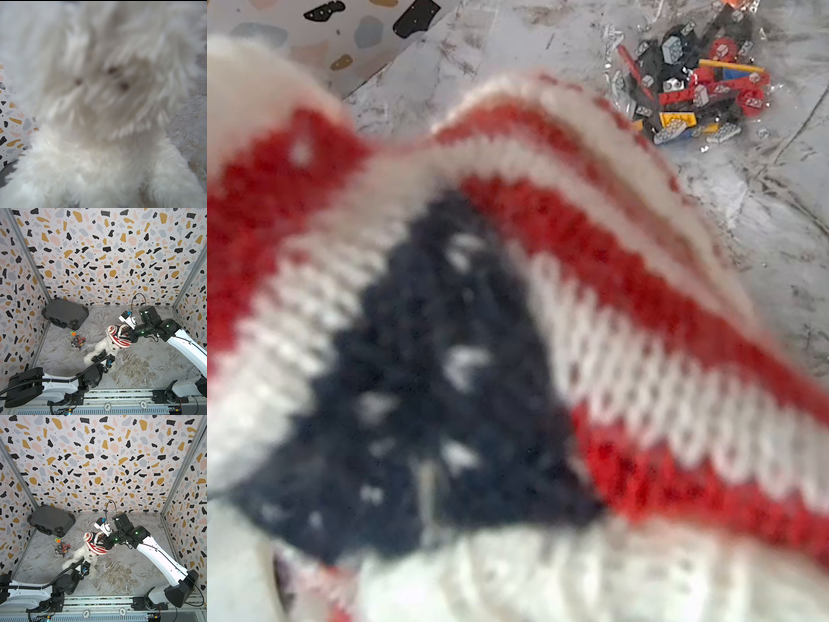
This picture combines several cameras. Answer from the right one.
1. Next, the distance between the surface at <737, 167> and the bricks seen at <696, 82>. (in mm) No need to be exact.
about 68 mm
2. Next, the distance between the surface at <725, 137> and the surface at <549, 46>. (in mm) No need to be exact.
about 200 mm
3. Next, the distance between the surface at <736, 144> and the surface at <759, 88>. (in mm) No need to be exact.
about 41 mm
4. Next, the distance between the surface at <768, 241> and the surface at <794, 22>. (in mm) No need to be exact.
about 171 mm
